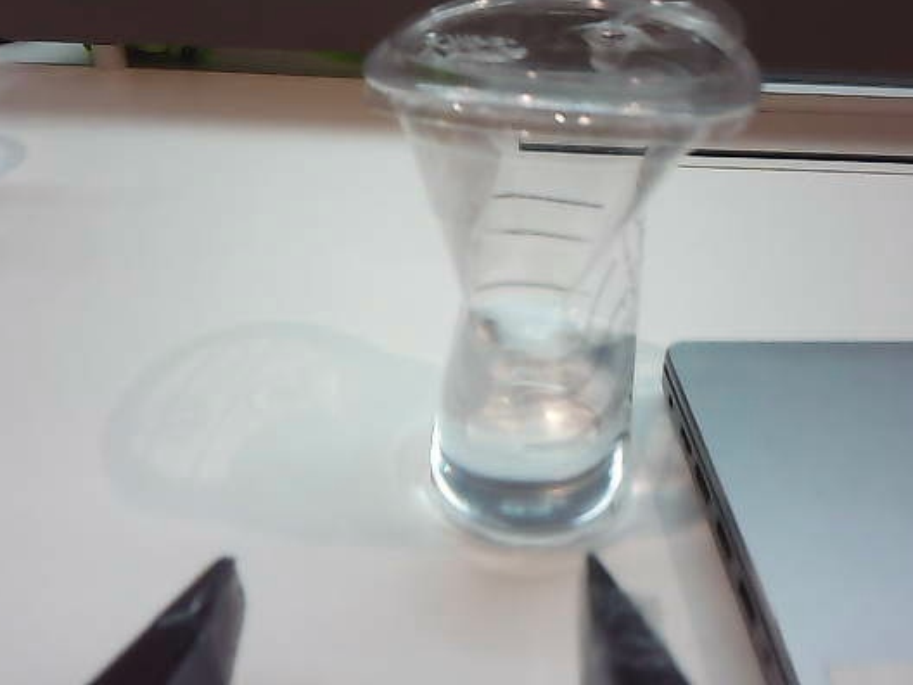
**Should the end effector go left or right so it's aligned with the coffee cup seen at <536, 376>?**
Right.

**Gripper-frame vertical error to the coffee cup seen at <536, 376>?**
5.3 cm down.

